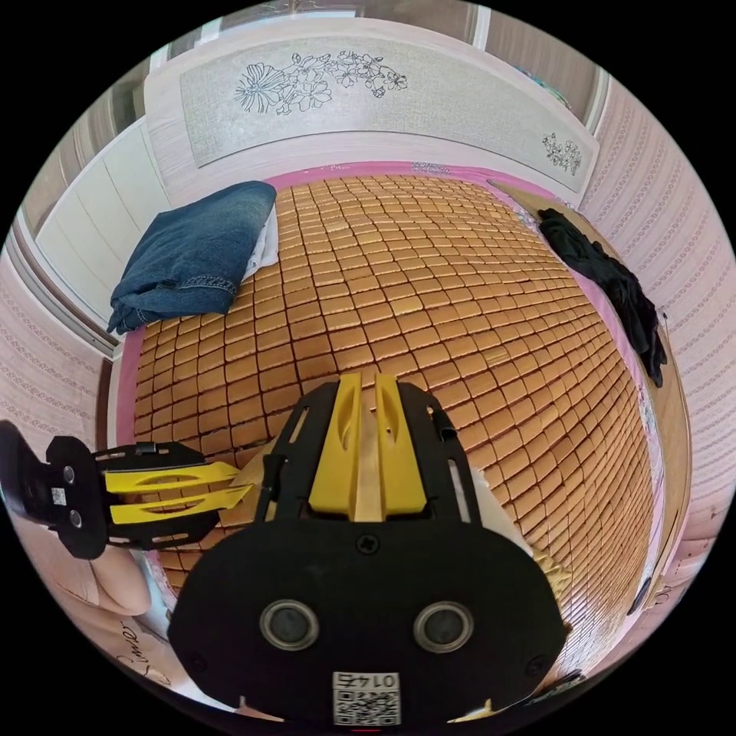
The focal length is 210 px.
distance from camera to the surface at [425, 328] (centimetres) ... 23.5
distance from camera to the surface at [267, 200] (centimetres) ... 24.1
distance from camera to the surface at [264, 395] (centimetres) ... 19.2
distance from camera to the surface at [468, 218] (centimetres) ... 34.8
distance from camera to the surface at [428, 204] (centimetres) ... 34.6
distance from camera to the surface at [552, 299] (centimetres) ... 28.4
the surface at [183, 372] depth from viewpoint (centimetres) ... 19.4
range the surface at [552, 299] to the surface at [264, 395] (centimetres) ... 46.1
